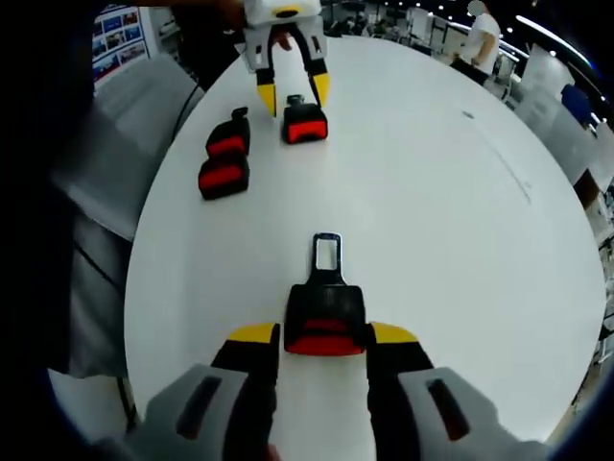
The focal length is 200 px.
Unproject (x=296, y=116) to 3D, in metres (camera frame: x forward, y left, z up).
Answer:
(0.209, 0.021, 0.138)

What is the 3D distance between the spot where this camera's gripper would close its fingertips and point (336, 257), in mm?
57

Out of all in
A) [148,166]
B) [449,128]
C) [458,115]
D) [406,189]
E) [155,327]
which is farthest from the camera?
[458,115]

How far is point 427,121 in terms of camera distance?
0.266 m

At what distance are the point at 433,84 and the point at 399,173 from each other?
0.500 m

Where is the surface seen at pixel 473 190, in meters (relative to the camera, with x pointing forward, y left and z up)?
(0.192, -0.199, 0.055)

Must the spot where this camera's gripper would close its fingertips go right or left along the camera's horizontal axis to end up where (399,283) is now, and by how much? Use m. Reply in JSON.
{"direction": "right", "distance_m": 0.063}

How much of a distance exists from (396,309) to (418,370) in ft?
0.271

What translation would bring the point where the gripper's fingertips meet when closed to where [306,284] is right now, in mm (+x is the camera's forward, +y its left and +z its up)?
(3, 9, 29)

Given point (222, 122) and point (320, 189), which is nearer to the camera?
point (320, 189)

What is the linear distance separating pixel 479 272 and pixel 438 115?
307 mm

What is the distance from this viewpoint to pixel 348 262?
6.17 inches

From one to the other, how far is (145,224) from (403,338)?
0.276m

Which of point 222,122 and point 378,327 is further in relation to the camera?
point 222,122

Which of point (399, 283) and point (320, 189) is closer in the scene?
point (399, 283)

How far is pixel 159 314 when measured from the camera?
5.33 inches

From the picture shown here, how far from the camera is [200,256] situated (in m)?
0.163

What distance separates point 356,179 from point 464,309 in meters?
0.164

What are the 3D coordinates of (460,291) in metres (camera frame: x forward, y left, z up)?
(0.139, -0.127, -0.049)

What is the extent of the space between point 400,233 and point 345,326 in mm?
100

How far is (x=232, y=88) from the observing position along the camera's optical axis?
1.195 feet

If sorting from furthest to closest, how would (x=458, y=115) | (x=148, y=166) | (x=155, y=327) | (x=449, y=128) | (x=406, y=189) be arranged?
(x=458, y=115), (x=449, y=128), (x=148, y=166), (x=406, y=189), (x=155, y=327)

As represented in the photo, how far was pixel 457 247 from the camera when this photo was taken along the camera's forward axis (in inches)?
6.23

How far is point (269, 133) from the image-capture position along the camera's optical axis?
0.245 metres

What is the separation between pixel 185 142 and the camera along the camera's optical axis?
10.15 inches

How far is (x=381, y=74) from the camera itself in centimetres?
39.2

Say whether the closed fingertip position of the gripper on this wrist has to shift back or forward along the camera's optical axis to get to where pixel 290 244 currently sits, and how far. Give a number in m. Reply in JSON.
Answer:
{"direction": "forward", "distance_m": 0.040}
